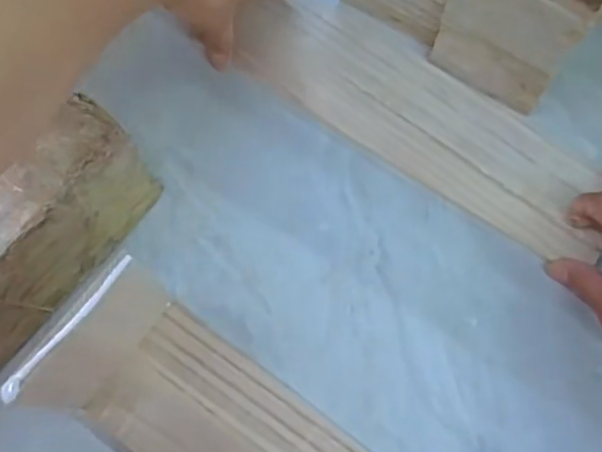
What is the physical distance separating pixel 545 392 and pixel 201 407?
0.227 m

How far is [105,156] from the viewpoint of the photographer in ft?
1.123

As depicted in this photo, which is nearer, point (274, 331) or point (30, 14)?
point (30, 14)

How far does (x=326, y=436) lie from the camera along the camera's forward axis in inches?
15.32

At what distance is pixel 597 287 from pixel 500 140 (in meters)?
0.126

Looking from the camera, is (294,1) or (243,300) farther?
(294,1)

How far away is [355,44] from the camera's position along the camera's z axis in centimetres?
47.1

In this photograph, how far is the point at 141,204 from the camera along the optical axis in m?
0.416

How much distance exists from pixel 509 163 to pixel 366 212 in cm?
11.3

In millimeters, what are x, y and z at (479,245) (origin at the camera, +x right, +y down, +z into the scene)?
(128, 13, 433)

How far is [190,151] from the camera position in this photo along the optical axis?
1.476 feet

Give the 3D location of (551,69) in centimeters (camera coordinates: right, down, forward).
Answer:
(17.2, -10.7, 41.3)

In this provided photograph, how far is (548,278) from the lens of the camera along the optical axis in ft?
1.388

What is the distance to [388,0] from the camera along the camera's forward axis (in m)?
0.455

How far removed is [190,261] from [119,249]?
49mm

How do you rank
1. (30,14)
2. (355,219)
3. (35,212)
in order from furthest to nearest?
(355,219), (35,212), (30,14)

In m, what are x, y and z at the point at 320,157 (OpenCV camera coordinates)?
(0.015, -0.051, 0.450)

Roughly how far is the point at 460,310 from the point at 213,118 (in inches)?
9.00

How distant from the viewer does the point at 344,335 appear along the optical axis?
414 millimetres

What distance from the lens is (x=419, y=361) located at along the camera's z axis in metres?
0.410

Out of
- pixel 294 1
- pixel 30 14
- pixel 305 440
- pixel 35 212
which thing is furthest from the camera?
pixel 294 1

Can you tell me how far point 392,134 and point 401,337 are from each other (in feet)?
0.489

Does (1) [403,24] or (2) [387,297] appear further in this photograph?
(1) [403,24]
